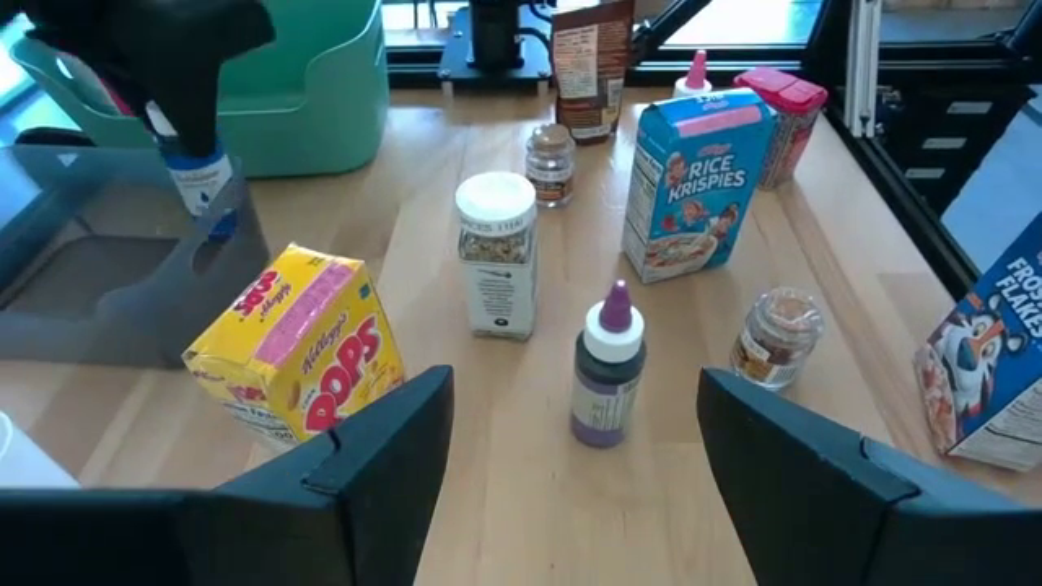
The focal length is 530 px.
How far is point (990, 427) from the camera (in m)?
0.269
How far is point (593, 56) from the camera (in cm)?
47.5
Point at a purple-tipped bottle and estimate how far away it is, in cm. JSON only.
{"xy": [606, 367], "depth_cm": 25.3}
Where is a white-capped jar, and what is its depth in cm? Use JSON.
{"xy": [497, 253], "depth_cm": 30.1}
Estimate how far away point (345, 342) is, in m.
0.247
